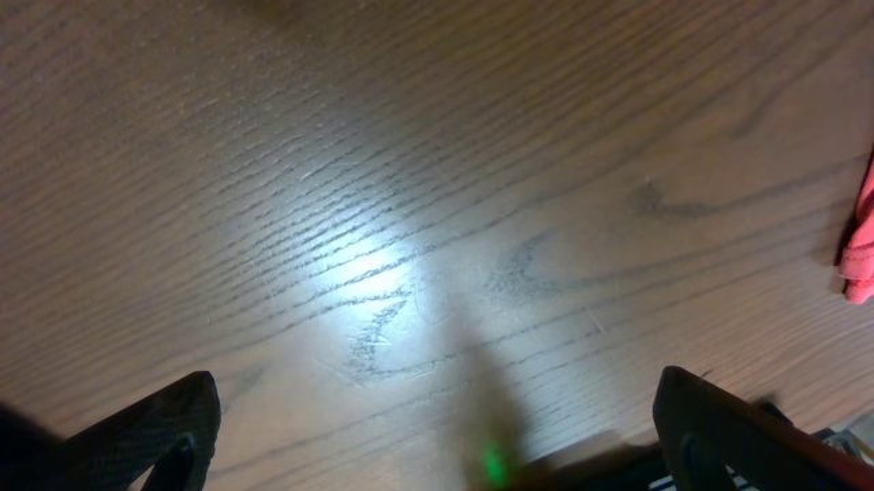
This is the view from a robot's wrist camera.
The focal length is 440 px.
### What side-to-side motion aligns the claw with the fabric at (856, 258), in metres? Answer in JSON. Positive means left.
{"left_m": -0.231}

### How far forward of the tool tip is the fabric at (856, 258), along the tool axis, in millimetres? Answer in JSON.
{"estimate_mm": 145}

